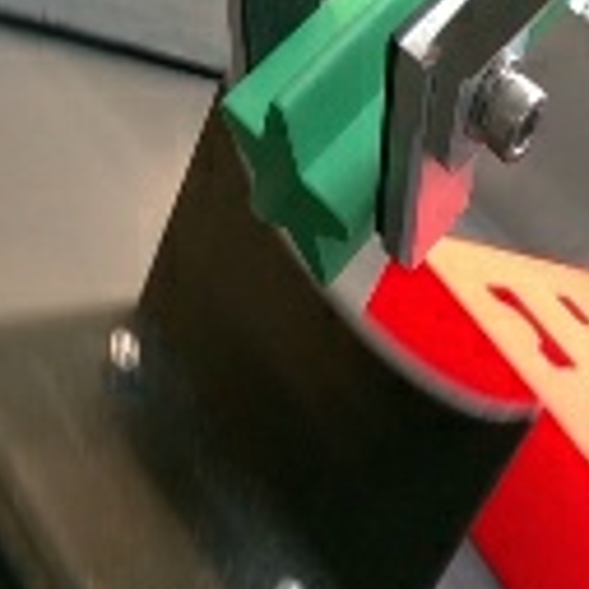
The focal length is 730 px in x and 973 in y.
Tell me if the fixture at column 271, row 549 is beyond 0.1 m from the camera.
yes

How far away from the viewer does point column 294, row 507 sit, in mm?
Roughly 214 mm from the viewpoint.

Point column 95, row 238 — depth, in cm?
About 27.3 cm from the camera.

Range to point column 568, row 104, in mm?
It's about 580 mm away.

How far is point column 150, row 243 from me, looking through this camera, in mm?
292 mm or so.

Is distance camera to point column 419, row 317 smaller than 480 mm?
yes

